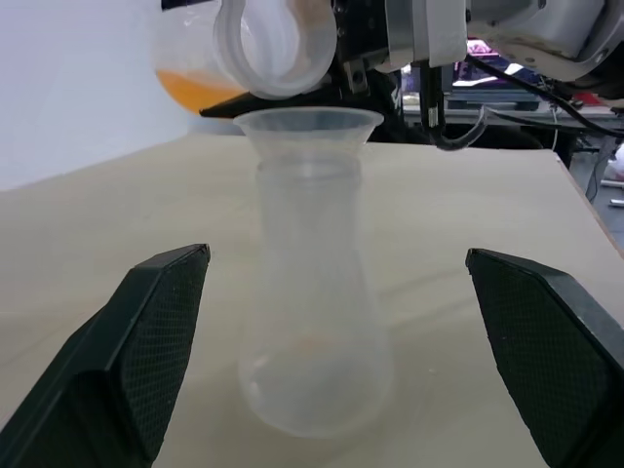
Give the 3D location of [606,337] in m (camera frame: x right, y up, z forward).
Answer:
(0.047, -0.016, 0.060)

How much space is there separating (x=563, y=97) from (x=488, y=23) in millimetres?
120

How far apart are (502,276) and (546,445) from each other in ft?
0.110

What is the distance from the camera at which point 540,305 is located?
0.072 metres

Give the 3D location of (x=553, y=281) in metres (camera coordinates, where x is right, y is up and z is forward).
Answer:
(0.046, -0.009, 0.072)

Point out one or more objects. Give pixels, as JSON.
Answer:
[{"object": "orange liquid", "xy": [192, 86]}, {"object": "funnel", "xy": [309, 124]}, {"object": "bottle", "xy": [314, 321]}]

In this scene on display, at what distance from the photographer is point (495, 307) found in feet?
0.291

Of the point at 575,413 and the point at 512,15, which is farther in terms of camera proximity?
the point at 512,15

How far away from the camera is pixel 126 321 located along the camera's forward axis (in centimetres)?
6.2

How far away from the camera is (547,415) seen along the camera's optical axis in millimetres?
70

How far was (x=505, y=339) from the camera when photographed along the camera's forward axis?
8.4cm

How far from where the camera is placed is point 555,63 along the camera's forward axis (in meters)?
0.276

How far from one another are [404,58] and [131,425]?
17.5 centimetres

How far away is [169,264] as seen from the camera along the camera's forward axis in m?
0.077

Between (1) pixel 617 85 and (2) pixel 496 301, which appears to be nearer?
(2) pixel 496 301

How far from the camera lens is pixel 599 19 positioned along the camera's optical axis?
9.85 inches

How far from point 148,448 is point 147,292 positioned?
1.06 inches

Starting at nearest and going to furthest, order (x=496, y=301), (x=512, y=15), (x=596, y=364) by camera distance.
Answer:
(x=596, y=364)
(x=496, y=301)
(x=512, y=15)
